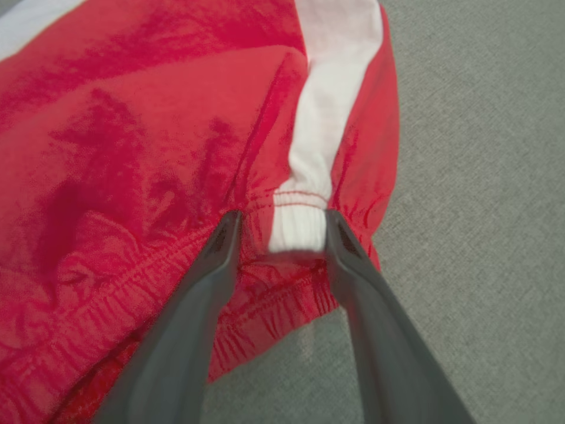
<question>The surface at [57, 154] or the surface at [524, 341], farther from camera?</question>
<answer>surface at [524, 341]</answer>
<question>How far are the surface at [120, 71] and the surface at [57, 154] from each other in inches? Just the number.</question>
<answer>2</answer>
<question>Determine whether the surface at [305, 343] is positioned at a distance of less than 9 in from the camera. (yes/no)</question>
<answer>Yes</answer>
